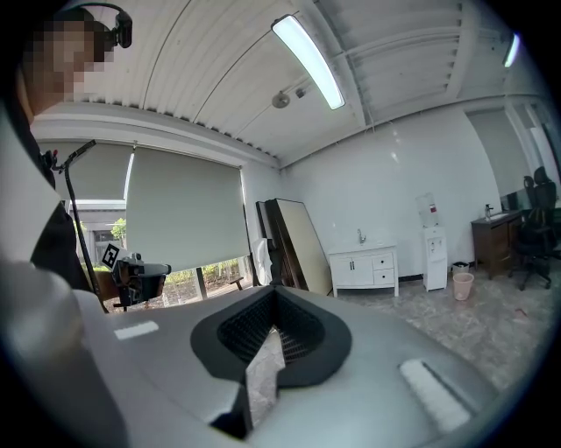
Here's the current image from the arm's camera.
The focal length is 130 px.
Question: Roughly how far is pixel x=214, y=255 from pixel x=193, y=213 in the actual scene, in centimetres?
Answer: Roughly 67.8 cm.

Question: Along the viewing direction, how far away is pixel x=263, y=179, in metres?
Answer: Estimated at 2.587 m.

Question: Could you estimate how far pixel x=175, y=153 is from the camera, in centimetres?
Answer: That's 152.1 cm.

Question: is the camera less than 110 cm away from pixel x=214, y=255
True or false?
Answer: False.

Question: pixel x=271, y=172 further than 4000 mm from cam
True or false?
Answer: False.

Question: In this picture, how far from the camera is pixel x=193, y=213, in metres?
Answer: Looks like 1.654 m.

